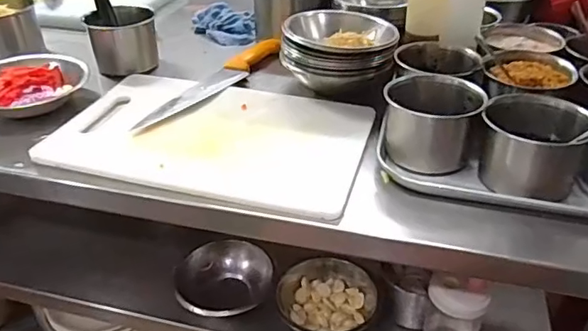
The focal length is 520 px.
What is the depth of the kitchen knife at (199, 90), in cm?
81.6
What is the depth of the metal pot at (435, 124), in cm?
64.5
